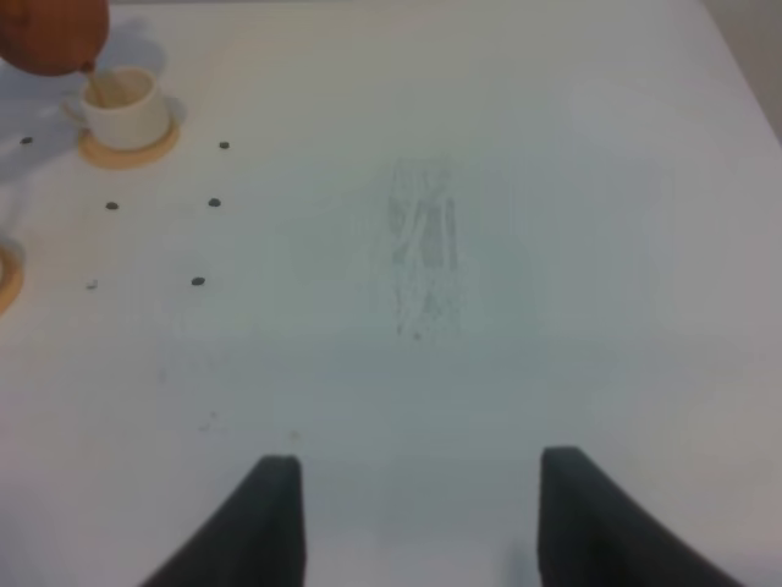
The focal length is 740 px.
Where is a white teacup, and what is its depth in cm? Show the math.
Location: (131, 121)
Edges: (92, 133), (158, 85)
Apparent size = sqrt((158 - 92)^2 + (133 - 85)^2) = 82 px
True size ≈ 5.8 cm
Depth = focal length * true size / apparent size = 740 * 5.8 / 82 = 52.3 cm
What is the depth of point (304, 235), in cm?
48.8
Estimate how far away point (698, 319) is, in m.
0.435
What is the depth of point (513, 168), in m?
0.526
